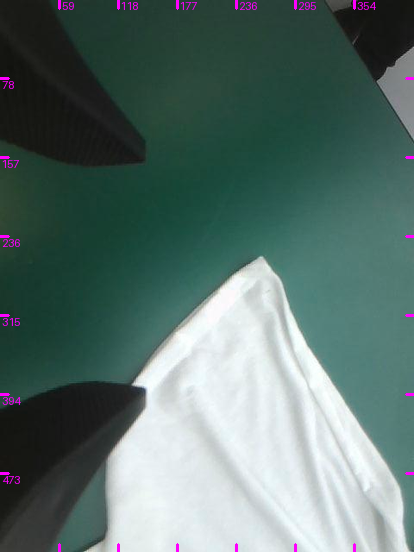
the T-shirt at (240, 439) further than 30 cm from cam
yep
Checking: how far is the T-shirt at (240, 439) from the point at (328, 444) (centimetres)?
9 cm
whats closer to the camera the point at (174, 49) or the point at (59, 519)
the point at (59, 519)
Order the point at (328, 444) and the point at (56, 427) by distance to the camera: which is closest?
the point at (56, 427)
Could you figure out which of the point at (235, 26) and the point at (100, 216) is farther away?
the point at (235, 26)
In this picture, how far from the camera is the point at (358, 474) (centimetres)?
41 cm
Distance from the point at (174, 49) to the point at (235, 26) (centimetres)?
8 cm
